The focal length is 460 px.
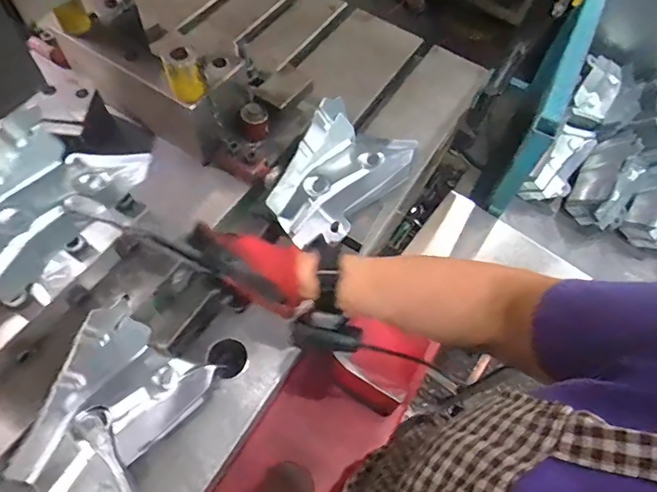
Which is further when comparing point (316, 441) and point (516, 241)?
point (516, 241)

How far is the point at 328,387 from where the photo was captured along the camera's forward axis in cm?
63.1

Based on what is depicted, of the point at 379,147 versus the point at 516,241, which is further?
the point at 516,241

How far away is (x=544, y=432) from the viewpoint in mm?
239

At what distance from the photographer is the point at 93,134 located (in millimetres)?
636

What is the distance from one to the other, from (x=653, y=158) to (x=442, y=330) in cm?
106.5

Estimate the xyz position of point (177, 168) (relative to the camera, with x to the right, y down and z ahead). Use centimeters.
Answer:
(-20.9, -10.7, 63.9)

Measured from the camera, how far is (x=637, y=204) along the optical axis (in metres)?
1.168

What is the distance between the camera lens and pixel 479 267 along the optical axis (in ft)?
1.338

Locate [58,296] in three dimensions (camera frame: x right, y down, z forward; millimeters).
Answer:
(-298, 56, 510)

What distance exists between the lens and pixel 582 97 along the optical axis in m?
1.245

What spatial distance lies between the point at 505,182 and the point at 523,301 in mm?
834

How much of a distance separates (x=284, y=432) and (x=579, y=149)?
111.1cm

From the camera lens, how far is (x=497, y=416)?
0.887 ft

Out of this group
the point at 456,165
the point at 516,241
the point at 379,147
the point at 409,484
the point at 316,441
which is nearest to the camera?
the point at 409,484

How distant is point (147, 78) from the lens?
586 millimetres

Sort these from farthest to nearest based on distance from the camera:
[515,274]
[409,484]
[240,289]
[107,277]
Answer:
[107,277] → [240,289] → [515,274] → [409,484]

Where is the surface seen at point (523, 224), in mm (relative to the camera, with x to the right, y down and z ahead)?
(499, -56, 1180)

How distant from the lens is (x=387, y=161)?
0.660 metres

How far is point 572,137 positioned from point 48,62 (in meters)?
1.221

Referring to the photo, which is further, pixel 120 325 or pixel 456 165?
pixel 456 165

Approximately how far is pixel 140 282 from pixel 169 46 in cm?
40.8

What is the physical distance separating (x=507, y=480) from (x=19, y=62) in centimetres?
46.2
